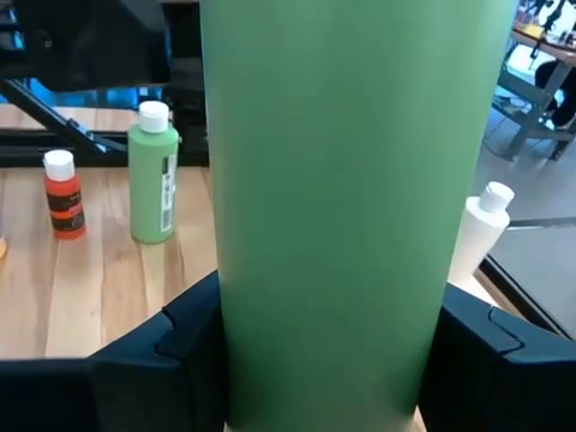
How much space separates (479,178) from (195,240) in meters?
2.684

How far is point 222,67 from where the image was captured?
0.056 metres

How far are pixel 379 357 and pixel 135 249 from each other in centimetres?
42.7

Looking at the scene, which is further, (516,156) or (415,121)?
(516,156)

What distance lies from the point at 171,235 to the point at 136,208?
0.061m

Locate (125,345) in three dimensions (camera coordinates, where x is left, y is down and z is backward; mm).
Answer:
(26, 20, -62)

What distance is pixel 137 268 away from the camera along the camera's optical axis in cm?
42.8

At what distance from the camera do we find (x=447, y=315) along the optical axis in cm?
7.4

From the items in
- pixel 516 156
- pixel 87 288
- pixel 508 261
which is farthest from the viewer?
pixel 516 156

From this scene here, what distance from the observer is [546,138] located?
309.8cm

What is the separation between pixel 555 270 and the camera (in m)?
2.049

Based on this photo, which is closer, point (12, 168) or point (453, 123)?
point (453, 123)

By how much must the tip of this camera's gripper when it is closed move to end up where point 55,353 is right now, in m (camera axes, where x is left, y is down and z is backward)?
(0.211, 0.102, -0.225)

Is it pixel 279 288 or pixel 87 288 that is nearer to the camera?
pixel 279 288

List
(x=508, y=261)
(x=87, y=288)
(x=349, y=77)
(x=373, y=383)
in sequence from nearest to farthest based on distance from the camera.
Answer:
(x=349, y=77)
(x=373, y=383)
(x=87, y=288)
(x=508, y=261)

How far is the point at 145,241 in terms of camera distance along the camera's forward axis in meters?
0.455

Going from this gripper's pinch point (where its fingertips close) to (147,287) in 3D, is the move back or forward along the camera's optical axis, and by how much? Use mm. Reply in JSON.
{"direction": "forward", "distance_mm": 301}

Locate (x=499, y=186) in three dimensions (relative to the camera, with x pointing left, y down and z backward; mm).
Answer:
(-221, -31, -406)

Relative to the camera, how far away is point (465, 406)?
69mm

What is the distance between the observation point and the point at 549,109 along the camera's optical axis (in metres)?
3.081

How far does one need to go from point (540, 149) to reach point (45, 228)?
12.703ft

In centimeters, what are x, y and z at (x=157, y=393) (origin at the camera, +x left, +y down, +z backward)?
(1.7, 2.3, -5.0)

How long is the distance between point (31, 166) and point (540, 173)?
3.384 meters

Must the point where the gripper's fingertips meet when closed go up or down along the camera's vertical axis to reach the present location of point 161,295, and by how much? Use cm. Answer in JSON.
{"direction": "down", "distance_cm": 6.6}

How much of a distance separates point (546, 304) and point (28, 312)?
2089 mm

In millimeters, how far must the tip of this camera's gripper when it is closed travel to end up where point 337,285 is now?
49

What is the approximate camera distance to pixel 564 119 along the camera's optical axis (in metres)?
3.073
